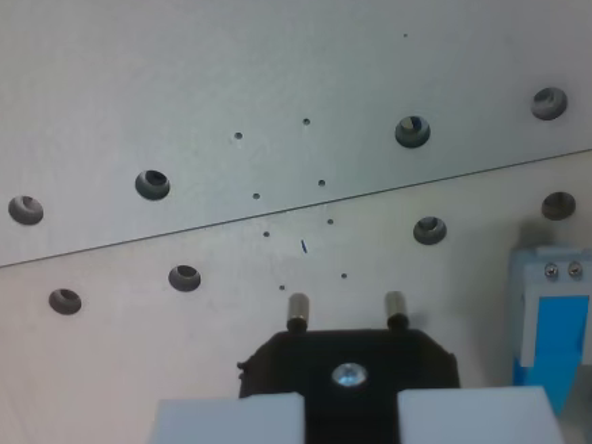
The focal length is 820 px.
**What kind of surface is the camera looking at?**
It's a flat, pale metal-looking surface with round holes in it and a thin seam running across.

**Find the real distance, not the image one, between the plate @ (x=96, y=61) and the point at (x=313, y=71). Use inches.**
4.2 inches

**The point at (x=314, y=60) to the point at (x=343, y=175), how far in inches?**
2.5 inches

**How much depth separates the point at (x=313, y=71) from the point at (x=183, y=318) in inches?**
2.9 inches

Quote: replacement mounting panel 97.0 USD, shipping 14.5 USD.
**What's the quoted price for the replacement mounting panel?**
The replacement mounting panel is quoted at 97.0 USD.

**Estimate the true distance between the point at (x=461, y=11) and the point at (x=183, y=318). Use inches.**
9.1 inches

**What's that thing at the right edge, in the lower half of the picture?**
A grey and blue block with two screws

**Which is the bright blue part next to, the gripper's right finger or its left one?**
The bright blue part is next to the gripper's right finger.

